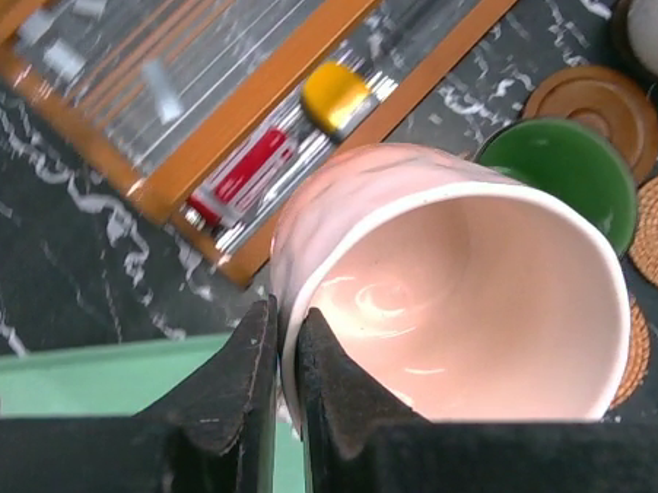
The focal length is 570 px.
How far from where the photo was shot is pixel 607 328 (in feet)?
0.486

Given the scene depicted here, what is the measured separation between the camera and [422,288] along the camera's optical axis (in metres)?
0.206

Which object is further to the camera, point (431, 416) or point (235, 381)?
point (431, 416)

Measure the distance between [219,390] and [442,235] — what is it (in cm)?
12.5

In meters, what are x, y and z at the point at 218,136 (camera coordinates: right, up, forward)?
(-0.056, 0.055, 0.284)

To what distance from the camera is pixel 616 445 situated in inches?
1.33

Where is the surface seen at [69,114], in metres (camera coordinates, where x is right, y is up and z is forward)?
(-0.124, 0.063, 0.264)

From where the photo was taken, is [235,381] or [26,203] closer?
[235,381]

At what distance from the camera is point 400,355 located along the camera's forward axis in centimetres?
19.9

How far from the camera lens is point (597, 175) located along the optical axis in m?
0.357

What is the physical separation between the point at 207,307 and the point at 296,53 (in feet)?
0.707

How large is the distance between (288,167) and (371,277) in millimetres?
243

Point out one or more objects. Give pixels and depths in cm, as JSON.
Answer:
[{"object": "pink cup", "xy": [453, 282], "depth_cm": 20.1}]

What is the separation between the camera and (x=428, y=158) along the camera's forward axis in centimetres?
16.8

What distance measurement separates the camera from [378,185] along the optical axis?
14.7 cm

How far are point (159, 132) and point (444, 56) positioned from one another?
0.810 feet

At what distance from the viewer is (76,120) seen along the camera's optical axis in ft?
0.867

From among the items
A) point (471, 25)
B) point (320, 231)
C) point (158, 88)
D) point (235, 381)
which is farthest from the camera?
point (471, 25)
